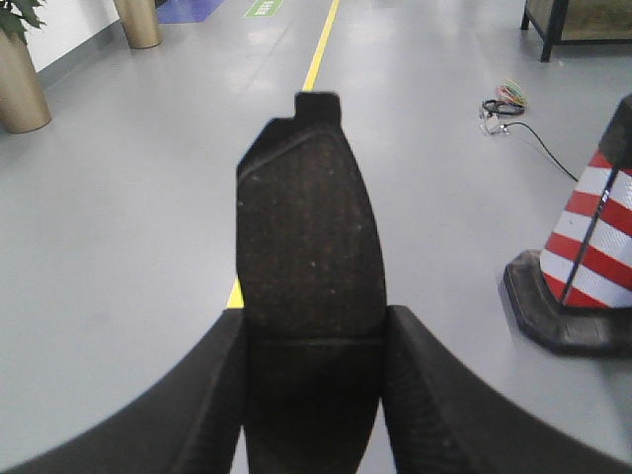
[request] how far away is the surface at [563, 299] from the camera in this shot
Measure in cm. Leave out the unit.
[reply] 133.1
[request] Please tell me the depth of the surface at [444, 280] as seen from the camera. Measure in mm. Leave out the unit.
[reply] 1577
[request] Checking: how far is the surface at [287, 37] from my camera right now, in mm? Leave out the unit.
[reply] 3674
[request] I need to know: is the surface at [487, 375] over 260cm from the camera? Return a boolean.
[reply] False
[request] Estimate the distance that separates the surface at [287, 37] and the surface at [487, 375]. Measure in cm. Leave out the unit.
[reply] 305.4
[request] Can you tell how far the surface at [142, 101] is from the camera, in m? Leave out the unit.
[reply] 2.909
